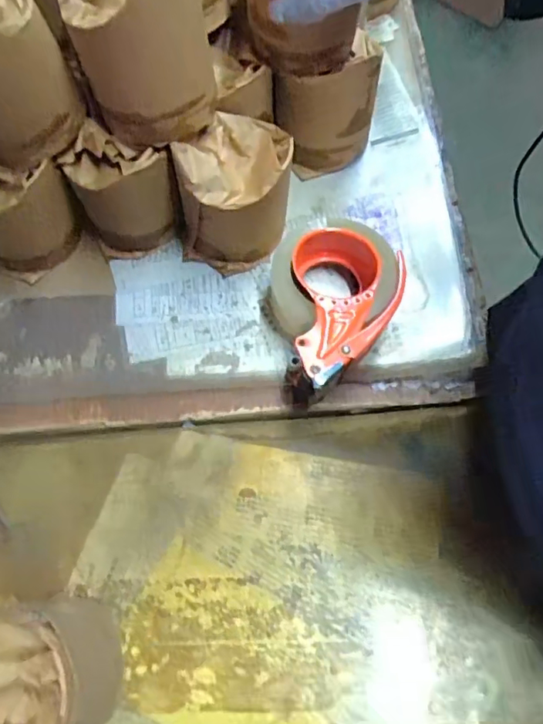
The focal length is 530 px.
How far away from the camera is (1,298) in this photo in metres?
0.534

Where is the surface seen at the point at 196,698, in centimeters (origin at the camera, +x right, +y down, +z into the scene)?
(-5.9, 26.4, 40.5)

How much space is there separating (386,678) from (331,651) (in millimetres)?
47

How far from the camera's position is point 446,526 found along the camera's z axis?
44.9 cm

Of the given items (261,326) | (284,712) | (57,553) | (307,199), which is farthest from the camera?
(307,199)

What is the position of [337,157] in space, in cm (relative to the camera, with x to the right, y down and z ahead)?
(7.1, -21.9, 57.7)

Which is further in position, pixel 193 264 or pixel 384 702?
pixel 193 264

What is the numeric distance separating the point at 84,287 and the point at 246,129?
0.222m

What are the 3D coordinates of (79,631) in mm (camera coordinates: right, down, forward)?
(-154, 216, 414)

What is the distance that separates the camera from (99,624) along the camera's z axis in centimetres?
42.3

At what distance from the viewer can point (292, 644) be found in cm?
42.2

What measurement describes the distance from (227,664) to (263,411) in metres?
0.212

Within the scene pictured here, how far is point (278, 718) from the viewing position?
0.403m

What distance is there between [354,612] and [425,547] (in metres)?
0.081

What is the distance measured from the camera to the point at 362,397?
1.628 ft

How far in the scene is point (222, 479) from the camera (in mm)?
467

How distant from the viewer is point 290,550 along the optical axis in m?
0.447

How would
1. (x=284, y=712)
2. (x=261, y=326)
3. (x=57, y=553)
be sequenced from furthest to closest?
(x=261, y=326)
(x=57, y=553)
(x=284, y=712)

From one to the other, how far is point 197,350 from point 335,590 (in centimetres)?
24.9

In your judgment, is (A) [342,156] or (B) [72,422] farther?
(A) [342,156]

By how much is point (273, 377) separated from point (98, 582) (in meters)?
0.235

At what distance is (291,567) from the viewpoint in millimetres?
441

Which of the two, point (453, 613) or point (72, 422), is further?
point (72, 422)
